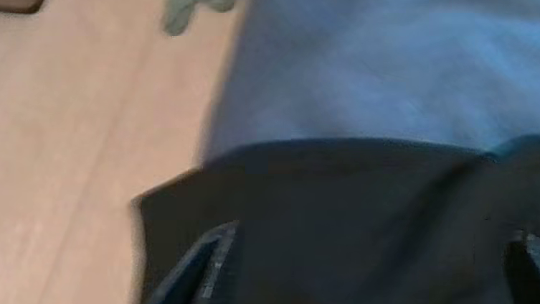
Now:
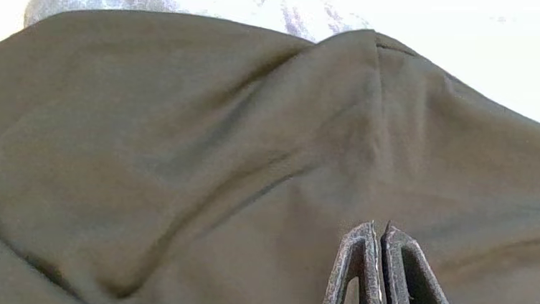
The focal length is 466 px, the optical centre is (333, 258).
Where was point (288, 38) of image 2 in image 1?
[457, 147]
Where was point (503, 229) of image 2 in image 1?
out of view
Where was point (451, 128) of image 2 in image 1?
out of view
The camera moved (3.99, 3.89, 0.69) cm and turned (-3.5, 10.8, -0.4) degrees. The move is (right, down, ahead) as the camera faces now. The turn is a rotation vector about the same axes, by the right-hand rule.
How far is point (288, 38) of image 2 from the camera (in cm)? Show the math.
In image 1: (457, 147)
Lens distortion: small
Corrected for the turn = (457, 147) rotated by (3.5, -10.8, 0.4) degrees = (368, 121)
Disparity in y = 121 - 38 = 83 px
Pixels from centre = 121 - 258 = -137 px
Depth = (focal length · move down - pixels from centre · move ahead) / disparity = (466 · 3.89 - (-137) · 0.69) / 83 = (1812.74 - (-94.53)) / 83 = 1907.27 / 83 = 23.0 cm
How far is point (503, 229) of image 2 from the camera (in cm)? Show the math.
In image 1: out of view, so can't triangulate
Depth by eye ≈ 24.2 cm
